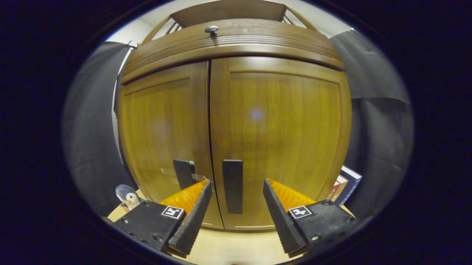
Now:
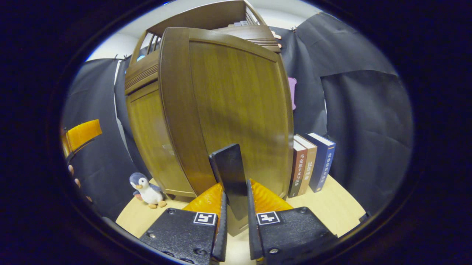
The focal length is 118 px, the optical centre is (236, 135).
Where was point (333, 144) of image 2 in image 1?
[360, 177]
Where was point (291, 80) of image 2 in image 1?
hidden
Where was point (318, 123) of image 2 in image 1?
hidden
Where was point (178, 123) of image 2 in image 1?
moved
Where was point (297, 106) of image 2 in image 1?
hidden
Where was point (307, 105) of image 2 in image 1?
hidden
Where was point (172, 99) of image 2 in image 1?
moved
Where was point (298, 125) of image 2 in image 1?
hidden
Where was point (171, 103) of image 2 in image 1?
moved
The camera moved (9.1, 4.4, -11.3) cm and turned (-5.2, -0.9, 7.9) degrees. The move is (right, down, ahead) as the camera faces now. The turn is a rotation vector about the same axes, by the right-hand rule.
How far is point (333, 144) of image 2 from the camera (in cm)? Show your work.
In image 1: (360, 177)
Lens distortion: too large to triangulate
Estimated depth: about 30.4 cm
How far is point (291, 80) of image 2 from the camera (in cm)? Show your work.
In image 1: hidden, so can't triangulate
Estimated depth: about 81.0 cm
